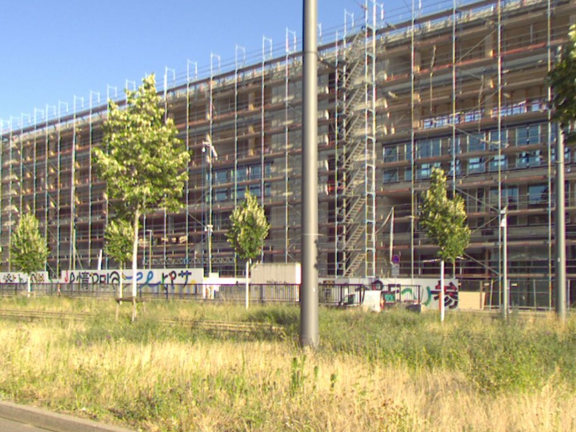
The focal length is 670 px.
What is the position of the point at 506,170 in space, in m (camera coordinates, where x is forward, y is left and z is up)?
(46.06, -14.38, 2.86)

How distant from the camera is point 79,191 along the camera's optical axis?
74.7 meters

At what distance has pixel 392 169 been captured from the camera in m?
51.2

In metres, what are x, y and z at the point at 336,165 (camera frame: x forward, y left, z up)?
(59.84, -4.17, 4.28)

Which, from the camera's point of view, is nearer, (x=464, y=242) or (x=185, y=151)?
(x=185, y=151)

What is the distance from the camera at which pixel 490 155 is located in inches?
1822

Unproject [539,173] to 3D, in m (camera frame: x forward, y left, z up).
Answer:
(45.34, -16.26, 2.65)

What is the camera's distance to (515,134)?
46376 mm

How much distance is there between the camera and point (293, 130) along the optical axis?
5623 centimetres

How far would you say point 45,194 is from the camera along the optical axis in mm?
77595

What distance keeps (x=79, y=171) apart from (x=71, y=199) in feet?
10.4

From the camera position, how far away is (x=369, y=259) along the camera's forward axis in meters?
52.3

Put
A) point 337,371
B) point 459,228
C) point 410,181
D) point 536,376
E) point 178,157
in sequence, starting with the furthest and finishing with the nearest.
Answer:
point 410,181
point 459,228
point 178,157
point 337,371
point 536,376

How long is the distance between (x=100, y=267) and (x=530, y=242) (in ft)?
141

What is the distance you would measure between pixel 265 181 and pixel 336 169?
22.4 ft

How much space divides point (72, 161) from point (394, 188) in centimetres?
4252

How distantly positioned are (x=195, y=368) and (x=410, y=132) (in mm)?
43079

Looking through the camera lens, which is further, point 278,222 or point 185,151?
point 278,222

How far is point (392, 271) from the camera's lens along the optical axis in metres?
45.6

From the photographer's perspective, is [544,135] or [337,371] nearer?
[337,371]

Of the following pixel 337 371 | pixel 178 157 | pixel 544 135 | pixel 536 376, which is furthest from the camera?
pixel 544 135

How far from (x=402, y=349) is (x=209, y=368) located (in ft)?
9.85

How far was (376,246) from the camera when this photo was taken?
52032 millimetres
